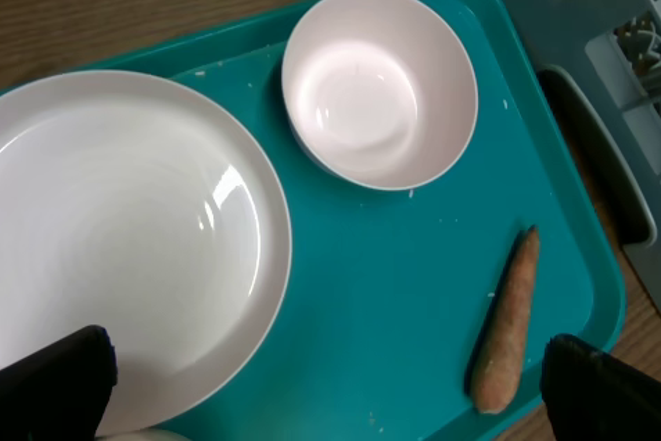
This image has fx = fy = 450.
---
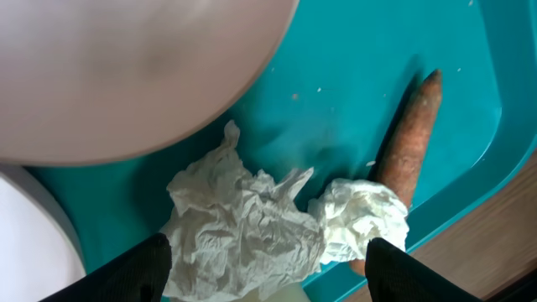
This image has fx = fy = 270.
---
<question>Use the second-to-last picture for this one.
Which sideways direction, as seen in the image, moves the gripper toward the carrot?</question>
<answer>right</answer>
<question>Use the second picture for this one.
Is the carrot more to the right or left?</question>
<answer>right</answer>
